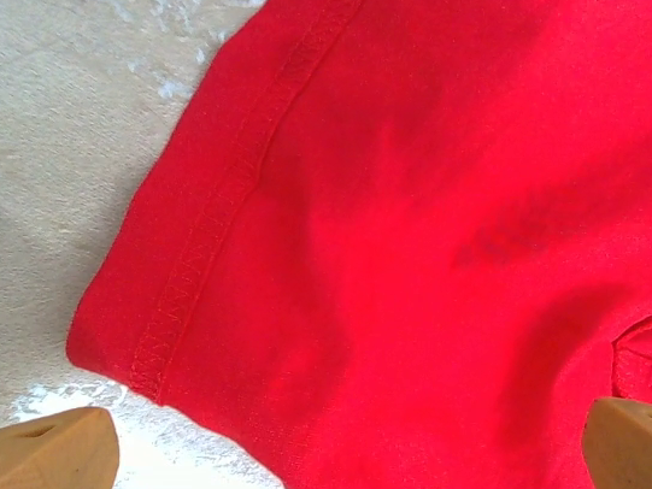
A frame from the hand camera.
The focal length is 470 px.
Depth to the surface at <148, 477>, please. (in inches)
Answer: 4.9 in or so.
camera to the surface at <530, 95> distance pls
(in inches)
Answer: It's roughly 5.8 in from the lens.
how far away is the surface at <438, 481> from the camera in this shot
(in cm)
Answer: The depth is 15.3 cm.
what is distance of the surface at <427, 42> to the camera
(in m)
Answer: It's 0.131 m away.
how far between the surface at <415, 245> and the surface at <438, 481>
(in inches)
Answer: I get 3.2 in.
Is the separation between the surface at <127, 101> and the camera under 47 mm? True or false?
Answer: False
